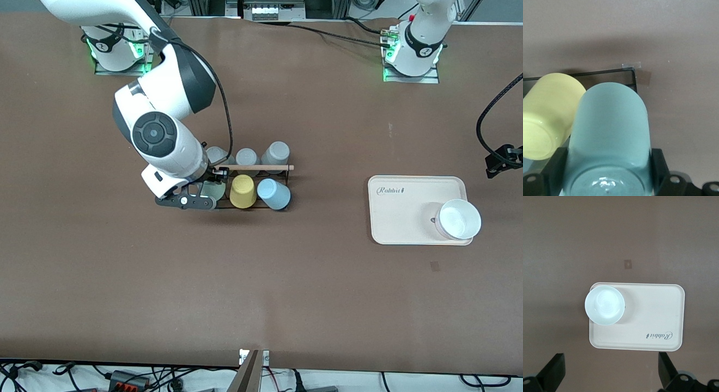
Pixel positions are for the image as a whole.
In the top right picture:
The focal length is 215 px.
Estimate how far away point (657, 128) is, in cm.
37.8
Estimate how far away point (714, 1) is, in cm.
31.0
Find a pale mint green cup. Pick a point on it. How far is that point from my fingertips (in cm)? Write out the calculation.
Where the fingertips would meet: at (610, 158), depth ≈ 16.4 cm
Pale mint green cup: at (608, 152), depth ≈ 13.0 cm
Ahead = object depth - fingertip depth = 13.0 - 16.4 = -3.4 cm
Right of the fingertips ≈ 0.1 cm
Down from the fingertips ≈ -1.6 cm
Distance = √(ahead² + right² + down²) = √((-3.4)² + 0.1² + (-1.6)²) = 3.8 cm
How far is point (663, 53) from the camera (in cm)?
33.7
